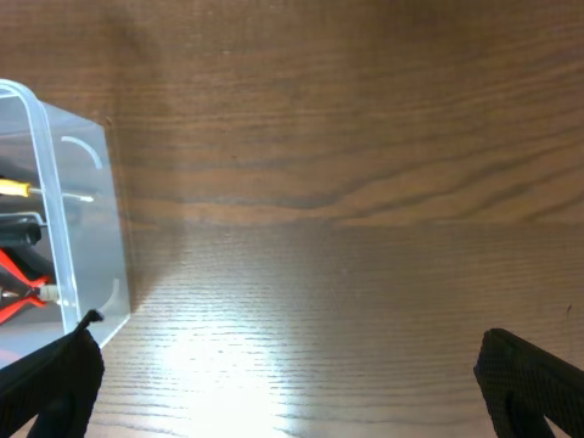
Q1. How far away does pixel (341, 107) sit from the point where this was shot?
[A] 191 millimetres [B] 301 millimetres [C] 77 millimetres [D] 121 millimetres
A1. B

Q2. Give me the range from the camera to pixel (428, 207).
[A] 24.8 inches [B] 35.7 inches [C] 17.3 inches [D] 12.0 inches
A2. D

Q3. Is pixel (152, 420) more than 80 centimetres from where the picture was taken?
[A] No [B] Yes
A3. A

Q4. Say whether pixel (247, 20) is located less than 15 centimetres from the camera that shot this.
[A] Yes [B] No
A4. B

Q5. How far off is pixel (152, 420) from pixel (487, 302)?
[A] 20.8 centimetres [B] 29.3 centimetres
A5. B

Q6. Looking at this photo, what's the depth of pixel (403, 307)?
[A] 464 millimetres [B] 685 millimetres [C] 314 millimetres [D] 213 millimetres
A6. C

